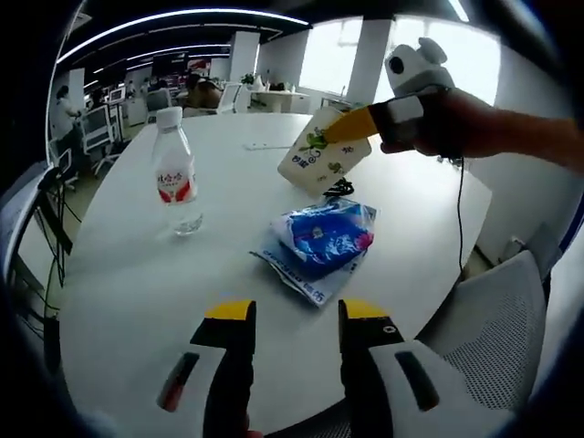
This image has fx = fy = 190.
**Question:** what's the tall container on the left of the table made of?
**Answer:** Clear plastic

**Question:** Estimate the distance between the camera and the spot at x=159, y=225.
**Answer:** 249mm

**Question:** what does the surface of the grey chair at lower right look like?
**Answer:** It has a fine mesh texture with lots of tiny holes.

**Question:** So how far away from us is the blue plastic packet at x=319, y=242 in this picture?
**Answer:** 249mm

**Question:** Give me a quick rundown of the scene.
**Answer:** A white table in an office holds a water bottle and a shiny blue packet lying on a flat printed item. A hand reaching in from the right works a second gripper with yellow tips, which is at a white item with green markings. Behind the table there are office chairs, people and bright windows.

